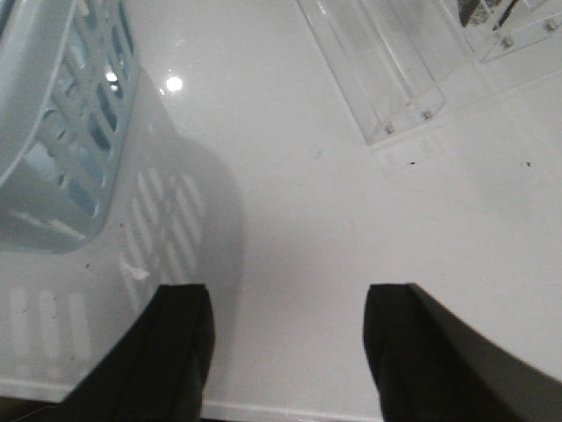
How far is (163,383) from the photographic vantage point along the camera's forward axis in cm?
7.8

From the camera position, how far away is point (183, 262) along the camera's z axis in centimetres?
29.9

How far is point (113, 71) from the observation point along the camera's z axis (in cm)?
26.9

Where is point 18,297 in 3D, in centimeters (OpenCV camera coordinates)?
(-17.1, 6.4, 28.7)

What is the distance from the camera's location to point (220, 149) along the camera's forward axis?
32.5cm

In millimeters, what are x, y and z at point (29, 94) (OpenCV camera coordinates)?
(-77, -33, 135)

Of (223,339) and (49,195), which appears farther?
(223,339)

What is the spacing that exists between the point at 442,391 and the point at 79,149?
0.212 m

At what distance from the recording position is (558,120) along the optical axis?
346mm

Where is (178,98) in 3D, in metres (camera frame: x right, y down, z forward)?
(-0.077, -0.080, 0.336)

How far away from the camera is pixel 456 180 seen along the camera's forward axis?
0.326 metres

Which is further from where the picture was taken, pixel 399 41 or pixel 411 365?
pixel 399 41

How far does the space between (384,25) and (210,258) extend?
241 millimetres

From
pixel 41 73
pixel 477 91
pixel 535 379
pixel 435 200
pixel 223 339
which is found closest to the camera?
pixel 535 379

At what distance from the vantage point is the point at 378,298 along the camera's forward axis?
0.349ft

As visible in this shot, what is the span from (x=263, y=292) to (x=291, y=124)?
0.425ft

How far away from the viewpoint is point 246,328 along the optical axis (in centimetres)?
28.8

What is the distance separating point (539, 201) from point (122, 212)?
305mm

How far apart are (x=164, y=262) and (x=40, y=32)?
0.187 metres

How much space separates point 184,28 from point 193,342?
318 millimetres

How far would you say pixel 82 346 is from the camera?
281 mm

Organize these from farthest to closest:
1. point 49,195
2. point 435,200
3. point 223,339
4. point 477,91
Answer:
point 477,91 → point 435,200 → point 223,339 → point 49,195
